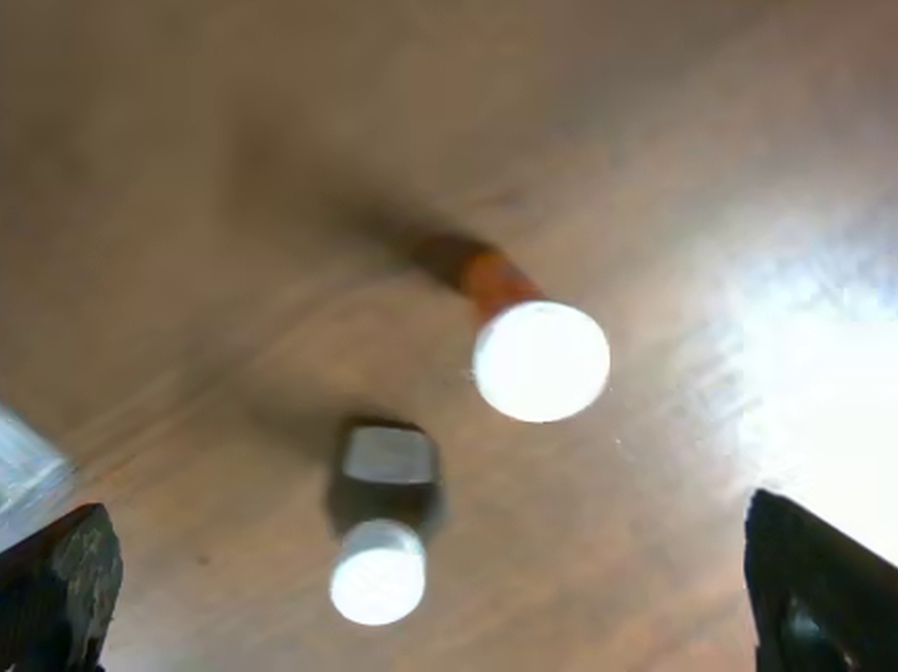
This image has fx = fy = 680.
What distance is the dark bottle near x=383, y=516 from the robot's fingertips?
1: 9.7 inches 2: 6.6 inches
2
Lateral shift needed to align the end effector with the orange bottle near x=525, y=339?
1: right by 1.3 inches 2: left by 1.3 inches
1
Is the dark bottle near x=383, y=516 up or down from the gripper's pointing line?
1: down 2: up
1
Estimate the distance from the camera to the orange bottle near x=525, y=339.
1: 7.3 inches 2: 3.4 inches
1
